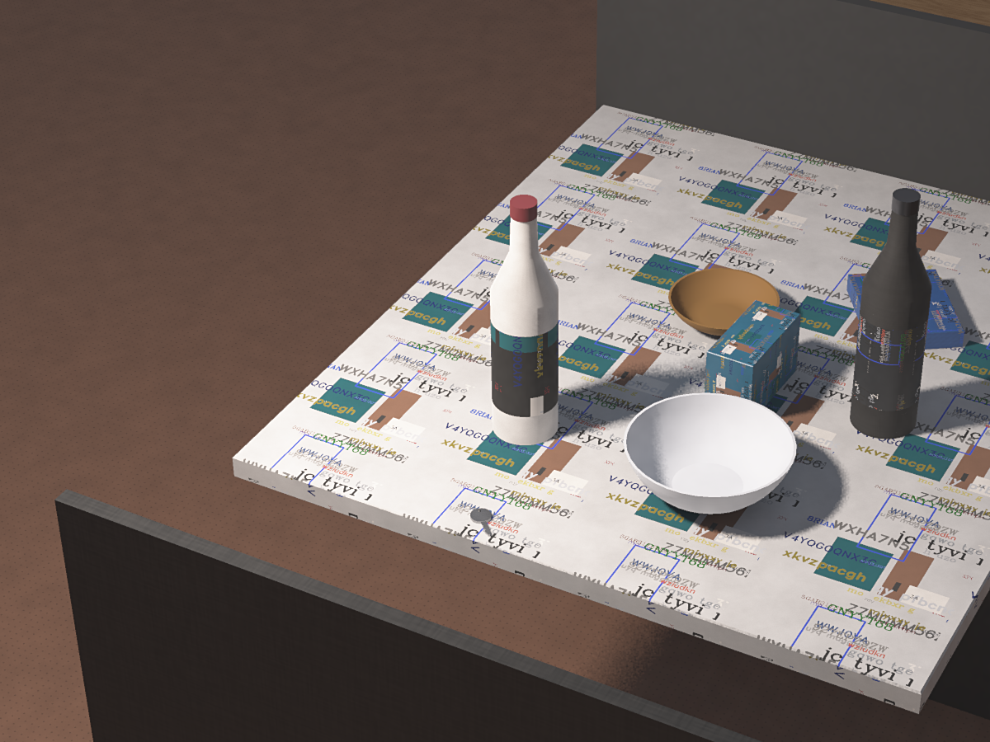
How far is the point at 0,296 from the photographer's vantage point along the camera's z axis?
4.505 m

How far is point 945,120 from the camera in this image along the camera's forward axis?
299.1 centimetres

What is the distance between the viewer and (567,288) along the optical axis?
286.4 cm

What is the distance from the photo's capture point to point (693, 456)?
2567mm

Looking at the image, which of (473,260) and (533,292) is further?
(473,260)

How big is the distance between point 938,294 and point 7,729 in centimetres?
161.4

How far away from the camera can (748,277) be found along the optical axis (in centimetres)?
282.8

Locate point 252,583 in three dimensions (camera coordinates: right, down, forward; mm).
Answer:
(-236, 207, 2224)

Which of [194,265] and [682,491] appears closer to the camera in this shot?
[682,491]

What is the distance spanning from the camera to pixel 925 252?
9.581 ft

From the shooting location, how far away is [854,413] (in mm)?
2610

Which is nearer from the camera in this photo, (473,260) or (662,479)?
(662,479)

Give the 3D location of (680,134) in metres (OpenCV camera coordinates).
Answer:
(0.258, -0.330, 3.178)

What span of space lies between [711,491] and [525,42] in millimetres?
2991

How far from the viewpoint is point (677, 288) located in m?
2.811

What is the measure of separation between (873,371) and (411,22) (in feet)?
10.118

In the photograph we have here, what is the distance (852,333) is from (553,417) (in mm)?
419

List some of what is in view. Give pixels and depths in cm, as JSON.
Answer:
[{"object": "key", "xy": [482, 518], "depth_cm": 248.6}]
